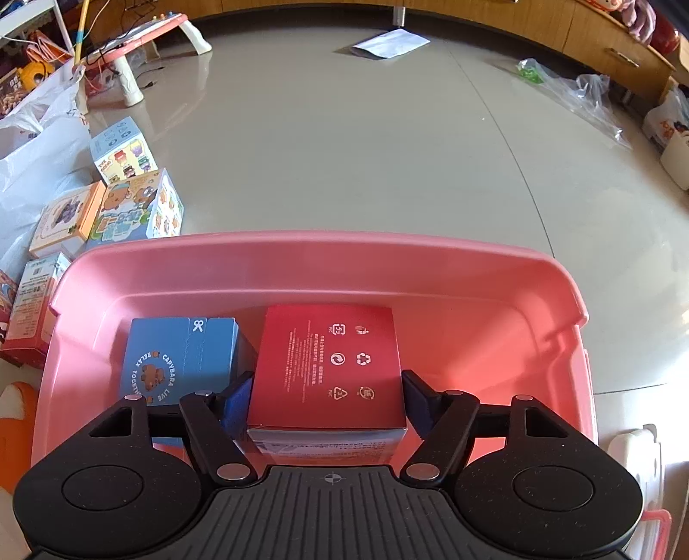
<question>quick one: does the pink plastic bin @ (489, 322) move right or left to get to the red box @ (326, 395)?</question>
<answer>Left</answer>
<question>Is the red box @ (326, 395) narrow enough to go between the gripper's fingers at their full opening of 3.3 centimetres? (Y/N)</question>
<answer>N</answer>
<question>The pink plastic bin @ (489, 322) is the target. Does the red box @ (326, 395) need to go farther from the camera or closer to it to reach it? Answer with one word.</question>
<answer>Farther</answer>
